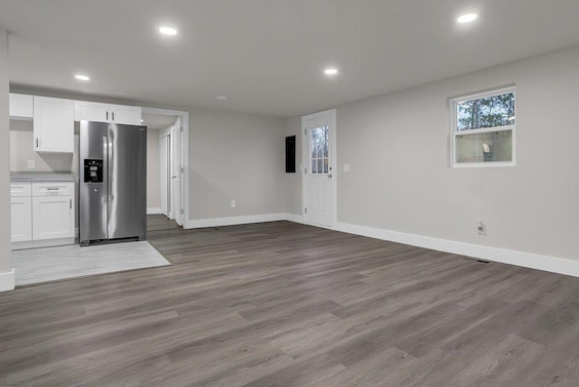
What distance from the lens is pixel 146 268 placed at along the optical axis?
3.56 m

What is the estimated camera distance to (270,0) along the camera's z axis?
2340 millimetres

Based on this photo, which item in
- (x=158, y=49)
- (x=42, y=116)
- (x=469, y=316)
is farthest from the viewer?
(x=42, y=116)

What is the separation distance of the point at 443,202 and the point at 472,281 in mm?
1488

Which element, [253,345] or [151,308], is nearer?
[253,345]

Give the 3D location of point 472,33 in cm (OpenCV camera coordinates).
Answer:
(166, -145, 286)

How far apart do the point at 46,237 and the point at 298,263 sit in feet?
11.7

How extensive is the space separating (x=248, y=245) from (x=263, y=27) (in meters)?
2.95

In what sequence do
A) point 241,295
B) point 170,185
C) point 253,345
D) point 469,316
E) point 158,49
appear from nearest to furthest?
point 253,345
point 469,316
point 241,295
point 158,49
point 170,185

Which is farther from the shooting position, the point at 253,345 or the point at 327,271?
the point at 327,271

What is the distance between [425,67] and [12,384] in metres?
4.40

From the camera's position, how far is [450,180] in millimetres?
4259

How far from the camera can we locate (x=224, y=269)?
11.6 ft

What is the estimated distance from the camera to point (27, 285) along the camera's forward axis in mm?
3002

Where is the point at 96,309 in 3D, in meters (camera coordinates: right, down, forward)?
(-1.47, 0.88, 2.49)

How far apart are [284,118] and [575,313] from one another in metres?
6.01

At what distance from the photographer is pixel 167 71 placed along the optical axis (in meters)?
3.96

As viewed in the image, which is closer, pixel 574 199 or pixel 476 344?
pixel 476 344

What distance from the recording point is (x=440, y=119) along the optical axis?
14.2 ft

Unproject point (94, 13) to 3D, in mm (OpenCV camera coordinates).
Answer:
(-1565, -1444, 2549)

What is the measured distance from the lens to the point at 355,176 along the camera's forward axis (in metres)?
5.67

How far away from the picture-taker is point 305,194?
687 centimetres

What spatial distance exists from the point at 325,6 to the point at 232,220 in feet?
16.3
